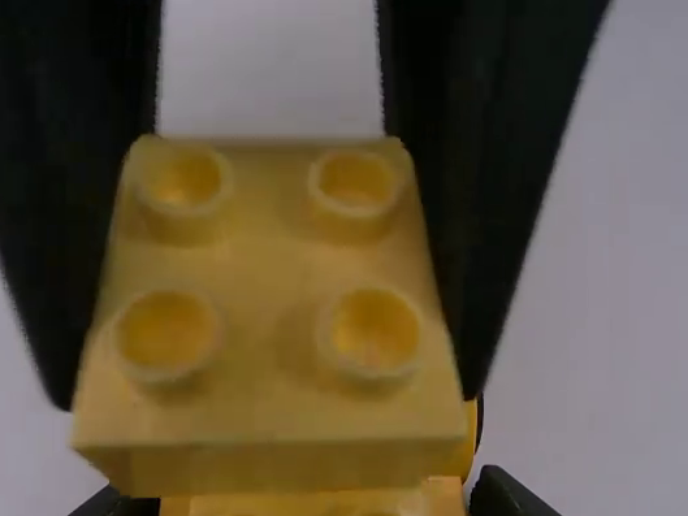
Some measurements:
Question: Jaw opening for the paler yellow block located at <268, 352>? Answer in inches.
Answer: 1.4 inches.

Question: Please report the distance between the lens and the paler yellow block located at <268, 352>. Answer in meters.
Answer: 0.049 meters.

